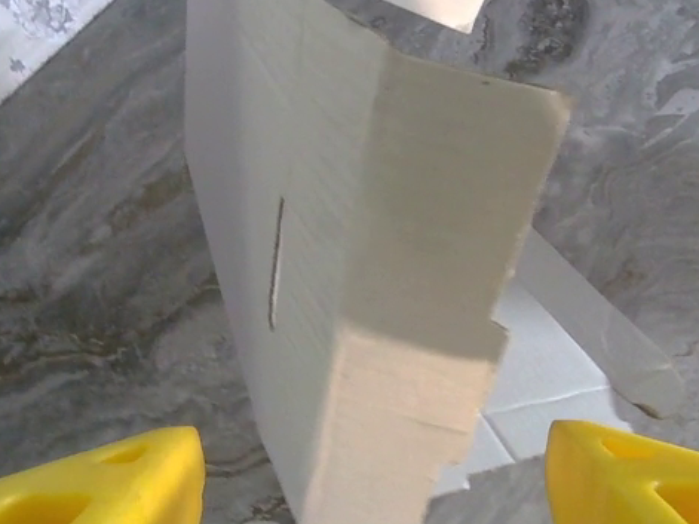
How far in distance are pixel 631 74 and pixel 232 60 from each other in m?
0.32

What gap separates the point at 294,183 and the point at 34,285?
34.7 centimetres

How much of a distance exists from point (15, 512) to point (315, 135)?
0.07 meters

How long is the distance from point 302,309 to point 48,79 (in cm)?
49.4

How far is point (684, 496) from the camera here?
0.07 m

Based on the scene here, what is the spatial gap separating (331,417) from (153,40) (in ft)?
1.57

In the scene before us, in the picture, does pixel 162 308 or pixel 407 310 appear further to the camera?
pixel 162 308

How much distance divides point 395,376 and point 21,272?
381 millimetres

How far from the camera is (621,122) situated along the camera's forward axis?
1.208ft

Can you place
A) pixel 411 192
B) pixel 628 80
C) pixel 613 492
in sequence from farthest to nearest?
1. pixel 628 80
2. pixel 411 192
3. pixel 613 492

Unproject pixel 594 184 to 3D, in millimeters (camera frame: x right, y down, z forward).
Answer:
(150, -47, 350)

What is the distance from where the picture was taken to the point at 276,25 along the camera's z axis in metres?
0.13

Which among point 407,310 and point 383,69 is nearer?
point 383,69

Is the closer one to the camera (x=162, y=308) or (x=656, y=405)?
(x=656, y=405)

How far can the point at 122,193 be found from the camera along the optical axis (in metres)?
0.43

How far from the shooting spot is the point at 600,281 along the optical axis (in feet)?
1.05

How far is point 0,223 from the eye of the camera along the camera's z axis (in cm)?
43.7

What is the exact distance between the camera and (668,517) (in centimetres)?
6.2

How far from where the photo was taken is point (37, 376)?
0.37 meters

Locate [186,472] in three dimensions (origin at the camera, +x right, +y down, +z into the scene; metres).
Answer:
(-0.024, 0.032, 0.089)

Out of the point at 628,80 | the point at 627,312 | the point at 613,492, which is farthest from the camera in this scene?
the point at 628,80

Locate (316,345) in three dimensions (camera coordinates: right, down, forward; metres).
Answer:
(-0.007, 0.017, 0.122)

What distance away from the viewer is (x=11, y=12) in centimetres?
48.7
